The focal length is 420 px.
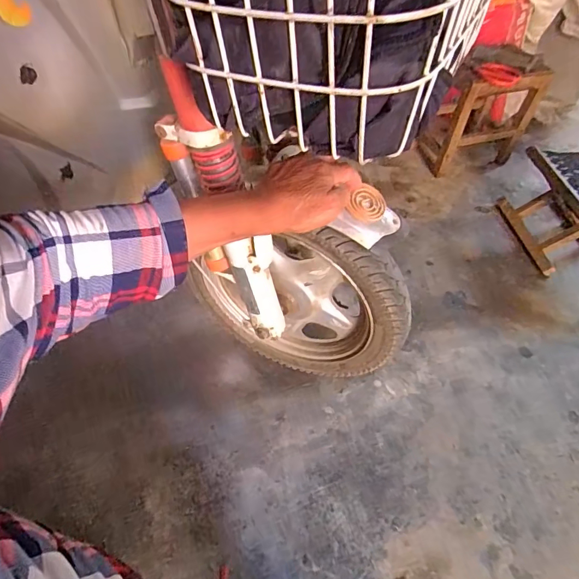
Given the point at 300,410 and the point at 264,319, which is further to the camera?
the point at 300,410

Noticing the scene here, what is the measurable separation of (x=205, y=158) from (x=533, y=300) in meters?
0.894

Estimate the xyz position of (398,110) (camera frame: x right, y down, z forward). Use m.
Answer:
(0.077, -0.127, 0.300)

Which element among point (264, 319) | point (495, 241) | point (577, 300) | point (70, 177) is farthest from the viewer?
point (495, 241)

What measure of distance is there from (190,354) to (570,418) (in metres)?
0.780

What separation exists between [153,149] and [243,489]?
57.9 centimetres

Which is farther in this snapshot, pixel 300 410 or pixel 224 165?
pixel 300 410

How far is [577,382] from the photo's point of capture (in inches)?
35.45

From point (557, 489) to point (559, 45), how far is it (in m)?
1.381

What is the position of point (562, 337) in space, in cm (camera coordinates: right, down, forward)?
(62.2, 11.0, 96.5)

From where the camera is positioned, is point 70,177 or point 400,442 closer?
point 70,177

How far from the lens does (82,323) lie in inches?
15.77

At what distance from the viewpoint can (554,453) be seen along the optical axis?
80.2cm

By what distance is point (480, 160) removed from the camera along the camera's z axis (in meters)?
1.377

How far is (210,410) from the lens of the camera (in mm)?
813

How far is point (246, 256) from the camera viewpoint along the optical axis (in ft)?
1.857

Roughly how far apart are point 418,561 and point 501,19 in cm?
136.3

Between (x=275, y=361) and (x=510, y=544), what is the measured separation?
20.11 inches

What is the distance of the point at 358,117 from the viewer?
0.305 m

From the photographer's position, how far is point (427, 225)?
1.165m

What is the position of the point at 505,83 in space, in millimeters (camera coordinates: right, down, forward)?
(549, -522, 1075)

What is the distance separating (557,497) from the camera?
2.474 ft

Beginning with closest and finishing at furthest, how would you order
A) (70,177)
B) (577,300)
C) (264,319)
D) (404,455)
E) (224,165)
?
1. (224,165)
2. (70,177)
3. (264,319)
4. (404,455)
5. (577,300)
